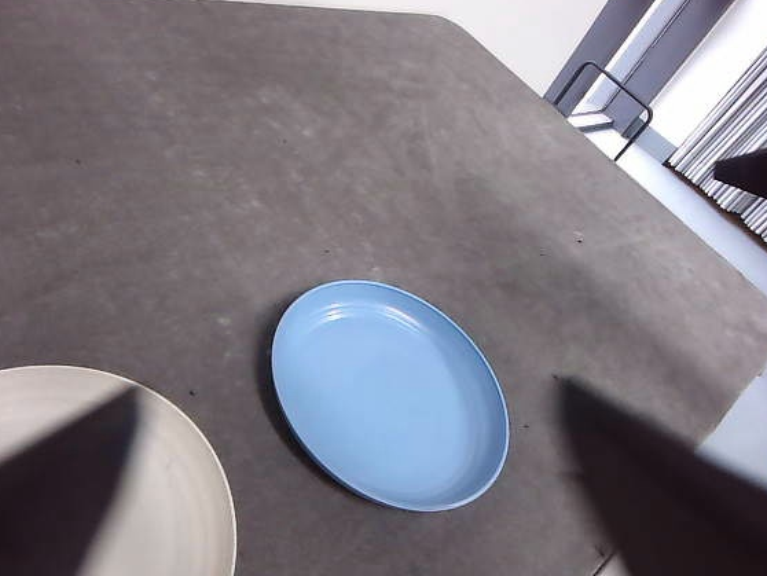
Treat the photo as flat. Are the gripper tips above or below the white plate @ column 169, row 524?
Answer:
above
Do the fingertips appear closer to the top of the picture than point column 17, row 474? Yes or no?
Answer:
yes
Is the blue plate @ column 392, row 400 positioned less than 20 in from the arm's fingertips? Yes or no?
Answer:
yes
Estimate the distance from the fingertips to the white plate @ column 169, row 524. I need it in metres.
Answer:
0.298 m
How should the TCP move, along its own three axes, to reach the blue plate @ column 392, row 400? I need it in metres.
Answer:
0.030 m to the right, 0.216 m down, 0.315 m forward
